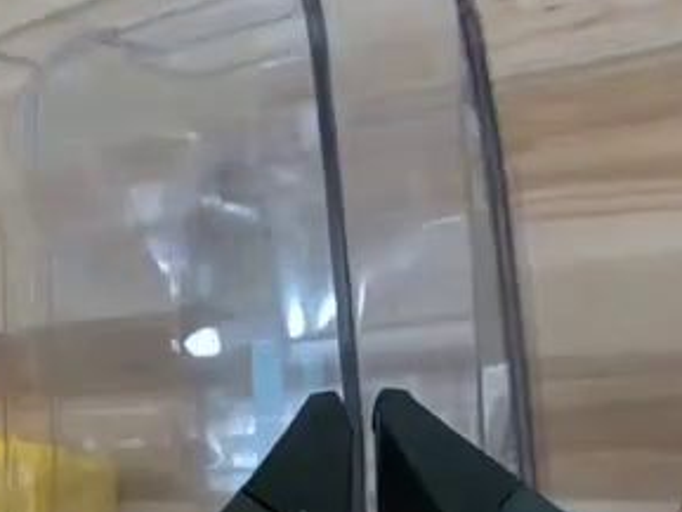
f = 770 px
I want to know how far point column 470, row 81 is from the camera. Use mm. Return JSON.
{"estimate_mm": 325}
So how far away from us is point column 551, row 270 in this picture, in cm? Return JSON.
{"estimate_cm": 30.2}
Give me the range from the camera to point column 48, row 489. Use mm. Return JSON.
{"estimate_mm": 367}
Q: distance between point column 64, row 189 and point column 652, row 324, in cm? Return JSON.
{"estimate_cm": 28.8}
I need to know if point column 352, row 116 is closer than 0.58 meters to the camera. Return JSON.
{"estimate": true}
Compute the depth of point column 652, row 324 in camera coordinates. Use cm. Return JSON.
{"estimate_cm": 28.7}
